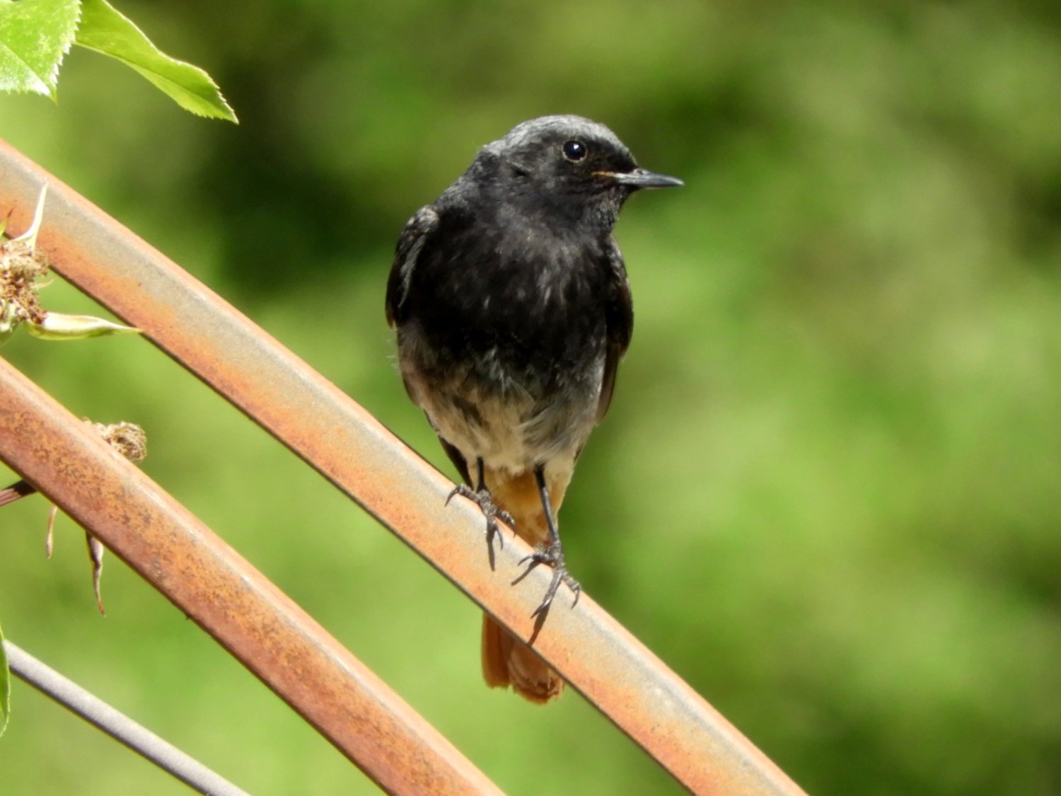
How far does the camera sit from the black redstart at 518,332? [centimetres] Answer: about 45.0 cm
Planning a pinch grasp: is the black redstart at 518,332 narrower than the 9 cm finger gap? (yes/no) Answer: yes
